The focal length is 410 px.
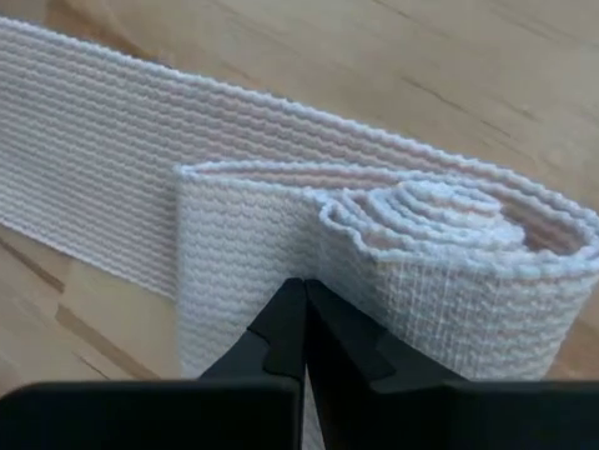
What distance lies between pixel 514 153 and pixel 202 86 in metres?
0.082

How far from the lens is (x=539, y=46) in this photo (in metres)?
0.091

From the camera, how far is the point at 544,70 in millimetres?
92

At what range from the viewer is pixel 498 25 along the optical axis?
0.300 ft

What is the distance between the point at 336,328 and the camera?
0.077m

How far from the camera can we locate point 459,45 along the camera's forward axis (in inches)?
3.71

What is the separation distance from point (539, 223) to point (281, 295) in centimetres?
6.3

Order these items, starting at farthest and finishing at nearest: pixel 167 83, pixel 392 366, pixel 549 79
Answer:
pixel 167 83 → pixel 549 79 → pixel 392 366

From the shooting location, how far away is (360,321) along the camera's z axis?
3.13 inches

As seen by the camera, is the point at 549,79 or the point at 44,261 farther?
the point at 44,261

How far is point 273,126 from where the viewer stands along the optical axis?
0.109 m

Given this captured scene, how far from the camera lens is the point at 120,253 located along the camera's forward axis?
139 mm

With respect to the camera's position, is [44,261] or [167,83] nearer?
[167,83]

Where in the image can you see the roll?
(447, 250)

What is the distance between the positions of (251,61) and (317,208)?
4.3cm

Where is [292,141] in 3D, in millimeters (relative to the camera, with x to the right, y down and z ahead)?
(-2, -22, 109)

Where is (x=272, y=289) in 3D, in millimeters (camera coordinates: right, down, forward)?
(-8, 18, 115)

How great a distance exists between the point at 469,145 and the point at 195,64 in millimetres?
76
